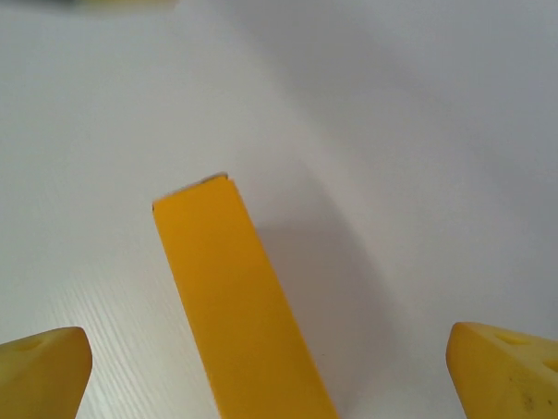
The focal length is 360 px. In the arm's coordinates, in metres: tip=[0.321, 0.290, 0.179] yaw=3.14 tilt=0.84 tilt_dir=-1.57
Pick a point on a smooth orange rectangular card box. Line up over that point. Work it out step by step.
Smooth orange rectangular card box: at (265, 381)
Going straight down, the gripper lands at: (269, 345)
Error right in the picture ≈ -0.001 m
Error up in the picture ≈ -0.013 m
Picture right, in the arm's axes = (cos(yaw), sin(yaw)) = (cos(3.14), sin(3.14)) = (-1.000, 0.002)
Picture up, in the arm's axes = (-sin(yaw), cos(yaw)) = (-0.002, -1.000)
Move = error right × picture right + error up × picture up = -0.001 × (-1.000, 0.002) + (-0.013) × (-0.002, -1.000) = (0.001, 0.013) m
New position = tip + move = (0.321, 0.290) + (0.001, 0.013) = (0.322, 0.303) m
Length of the move = √(0.001² + 0.013²) = 0.013 m
Lined up to begin with (within 0.02 m)? 0.013 < 0.02, so yes
